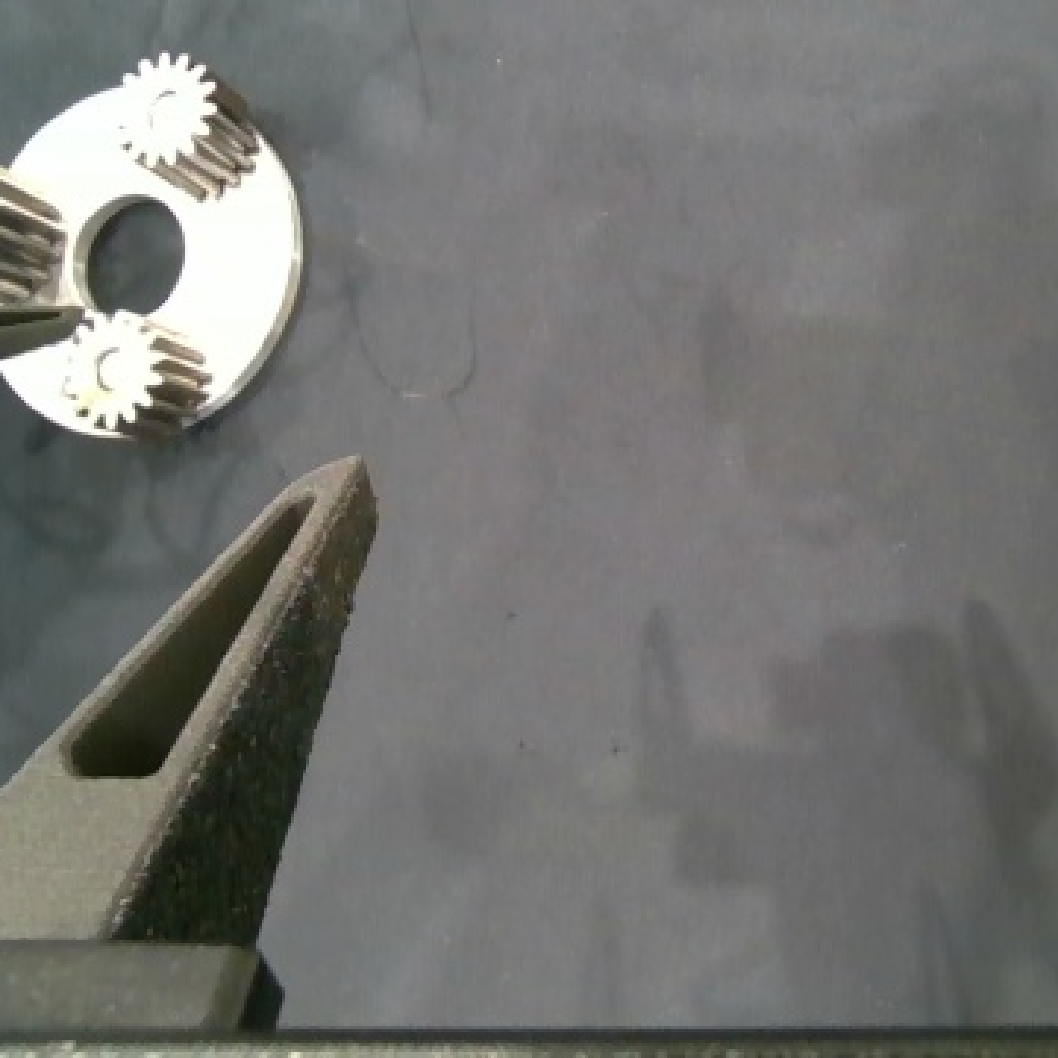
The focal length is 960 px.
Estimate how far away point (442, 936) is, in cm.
33.1
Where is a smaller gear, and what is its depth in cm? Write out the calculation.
Pixel: (133, 386)
Opposite edges: (109, 426), (159, 326)
Size in the image = sqrt((159 - 109)**2 + (426 - 326)**2) = 112 px
Physical size ~ 4.0 cm
Depth = focal length * physical size / size in the image = 960 * 4.0 / 112 = 34.3 cm
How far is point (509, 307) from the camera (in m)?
0.344
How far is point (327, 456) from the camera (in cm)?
35.4
